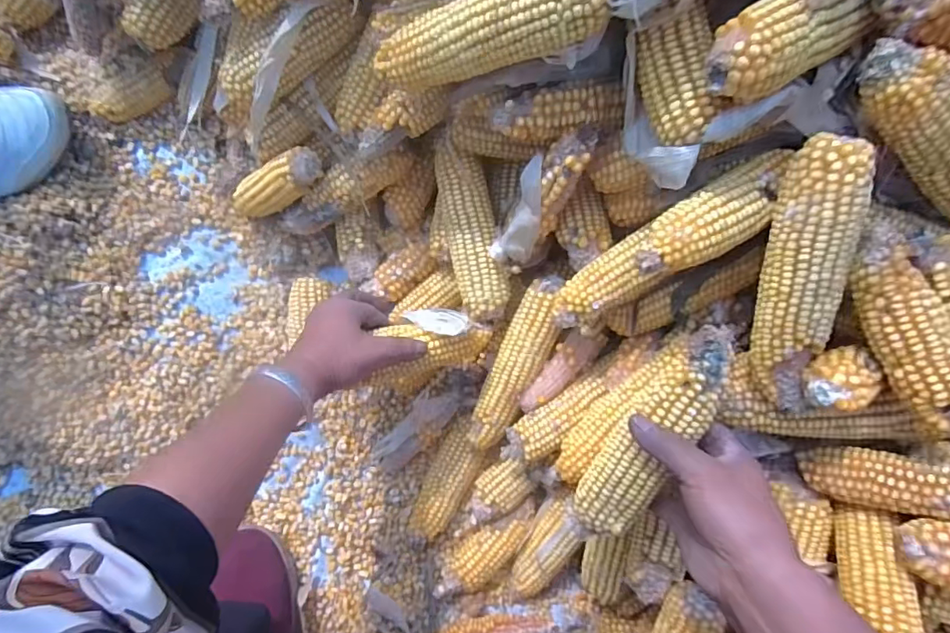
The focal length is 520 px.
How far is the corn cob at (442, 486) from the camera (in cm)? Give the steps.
Opposite edges: (472, 426), (411, 534)
Real size ≈ 14.2 cm
Apparent size = √((472 - 411)² + (534 - 426)²) = 124 px
Depth = focal length × real size / apparent size = 520 × 14.2 / 124 = 59.5 cm
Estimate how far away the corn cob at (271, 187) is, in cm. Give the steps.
Opposite edges: (236, 211), (319, 157)
Real size ≈ 10.5 cm
Apparent size = √((319 - 236)² + (211 - 157)²) = 99 px
Depth = focal length × real size / apparent size = 520 × 10.5 / 99 = 55.2 cm
